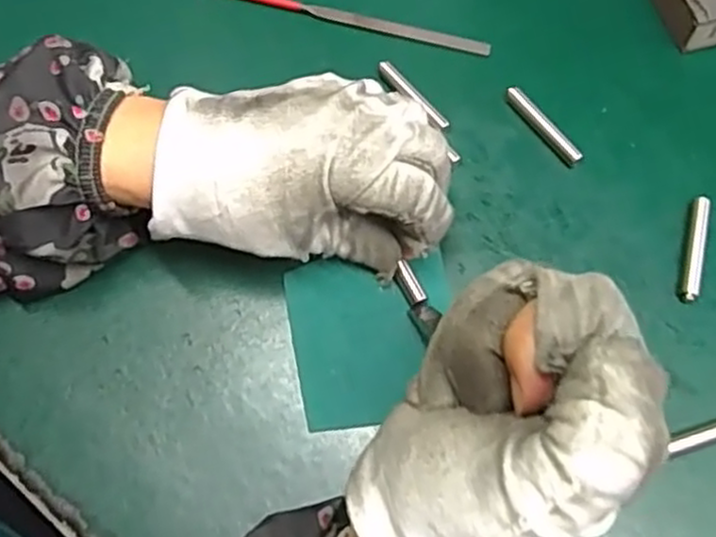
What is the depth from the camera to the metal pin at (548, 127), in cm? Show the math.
Edge pixels: (507, 88), (577, 163)
True span parallel to the image plane ≈ 4.8 cm
Apparent span = √((577 - 507)² + (163 - 88)²) = 103 px
Focal length ≈ 730 px
Depth = focal length × true span / apparent span = 730 × 4.8 / 103 = 34.0 cm
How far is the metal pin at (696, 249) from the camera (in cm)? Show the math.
Edge pixels: (702, 196), (688, 303)
True span parallel to the image plane ≈ 4.7 cm
Apparent span = √((702 - 688)² + (303 - 196)²) = 108 px
Depth = focal length × true span / apparent span = 730 × 4.7 / 108 = 31.8 cm
